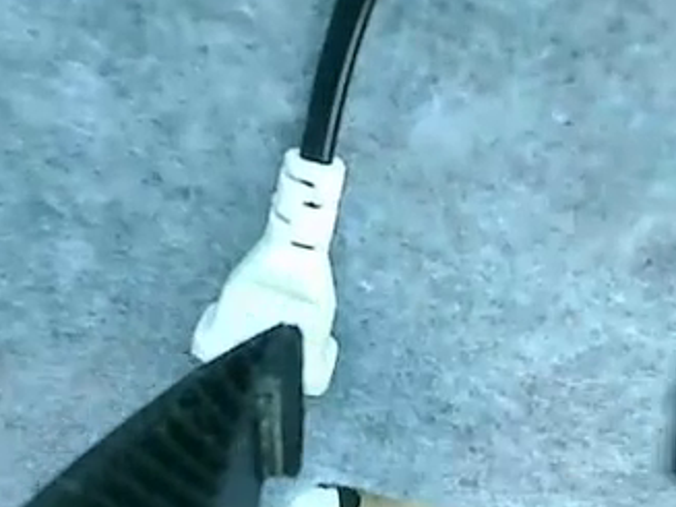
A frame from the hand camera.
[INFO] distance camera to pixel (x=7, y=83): 0.142m.
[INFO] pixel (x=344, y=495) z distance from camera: 0.185m.
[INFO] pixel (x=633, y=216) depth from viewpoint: 0.151m.
